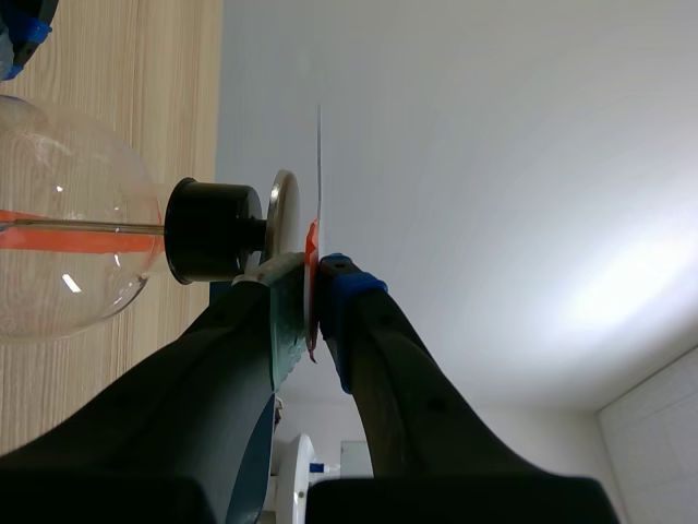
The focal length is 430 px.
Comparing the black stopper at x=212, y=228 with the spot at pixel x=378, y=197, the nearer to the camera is the black stopper at x=212, y=228.
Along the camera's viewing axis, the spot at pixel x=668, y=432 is 2.16 m out.
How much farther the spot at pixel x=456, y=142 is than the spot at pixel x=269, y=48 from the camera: 0.19 m.
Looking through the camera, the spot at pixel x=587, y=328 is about 1.88 m away.
